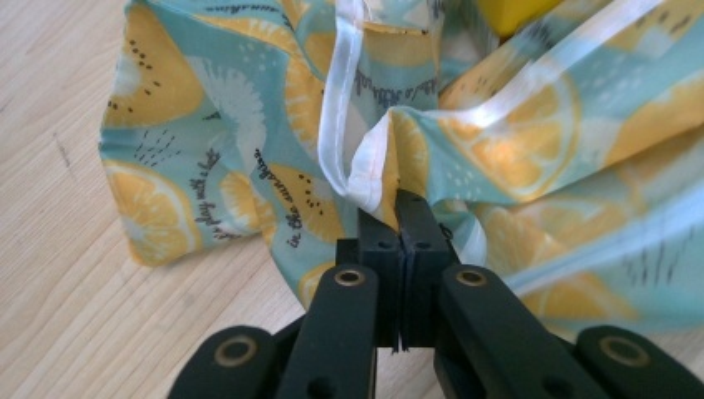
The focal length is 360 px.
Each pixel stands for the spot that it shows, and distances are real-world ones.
distance pixel (698, 203) and pixel (319, 265)
No need to be exact. Use a full sentence.
The segment joining pixel (698, 203) and pixel (319, 265) has a length of 104 millimeters.
Determine whether pixel (206, 275) is positioned farther from the camera than pixel (308, 228).
Yes.
Which is the far one, pixel (29, 305) or pixel (173, 301)? Use a full sentence.
Looking at pixel (29, 305) and pixel (173, 301), the one further back is pixel (29, 305).
Which one is farther, camera-wise: pixel (319, 265) or pixel (42, 55)? Use a full sentence.
Between pixel (319, 265) and pixel (42, 55), the more distant from the lens is pixel (42, 55).
Can you tell if pixel (698, 203) is more than 70 millimeters away from the camera?
Yes.
I want to know how far pixel (29, 305) is from pixel (42, 55). No need to be exact. Use a full sentence.
The distance separating pixel (29, 305) and pixel (42, 55) is roughly 159 millimeters.
How far does pixel (173, 301) sit from pixel (206, 275)? No need to be exact. Use a full sentence.
The distance from pixel (206, 275) to pixel (173, 301) is 18 millimeters.
